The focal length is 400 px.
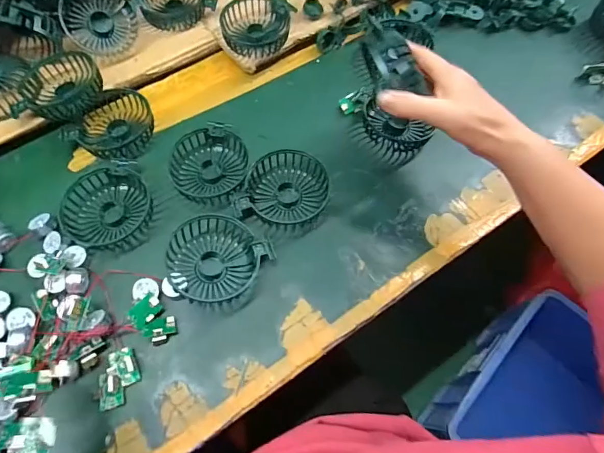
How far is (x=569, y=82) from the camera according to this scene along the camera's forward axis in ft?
1.82

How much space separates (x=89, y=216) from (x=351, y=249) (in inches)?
11.04

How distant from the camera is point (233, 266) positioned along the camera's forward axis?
15.76 inches

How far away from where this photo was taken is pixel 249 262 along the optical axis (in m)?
0.40

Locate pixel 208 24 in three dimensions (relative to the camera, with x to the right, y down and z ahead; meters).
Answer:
(-0.129, -0.278, 0.524)

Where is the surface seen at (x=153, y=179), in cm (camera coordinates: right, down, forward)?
(-16.9, -5.4, 44.3)

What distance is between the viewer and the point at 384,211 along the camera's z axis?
44.4cm

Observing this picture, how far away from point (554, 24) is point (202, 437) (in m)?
0.71

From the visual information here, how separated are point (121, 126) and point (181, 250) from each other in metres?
0.18

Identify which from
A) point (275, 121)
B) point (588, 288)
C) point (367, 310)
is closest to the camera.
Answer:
point (588, 288)

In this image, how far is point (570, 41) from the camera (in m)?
0.59

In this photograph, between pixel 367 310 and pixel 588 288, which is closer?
pixel 588 288

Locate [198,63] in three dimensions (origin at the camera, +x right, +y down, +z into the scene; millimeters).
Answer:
(-140, -220, 515)

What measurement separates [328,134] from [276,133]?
2.56 inches

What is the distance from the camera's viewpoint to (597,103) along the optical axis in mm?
541

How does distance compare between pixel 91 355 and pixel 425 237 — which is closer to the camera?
pixel 91 355

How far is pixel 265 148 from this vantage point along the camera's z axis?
479 mm

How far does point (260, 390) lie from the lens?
1.195 ft

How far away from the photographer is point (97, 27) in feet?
1.57

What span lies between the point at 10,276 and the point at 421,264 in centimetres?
41.4

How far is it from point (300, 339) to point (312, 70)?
1.147 ft

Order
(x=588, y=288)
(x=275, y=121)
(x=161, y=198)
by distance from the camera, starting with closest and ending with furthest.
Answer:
(x=588, y=288) → (x=161, y=198) → (x=275, y=121)

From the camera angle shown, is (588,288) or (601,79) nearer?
(588,288)
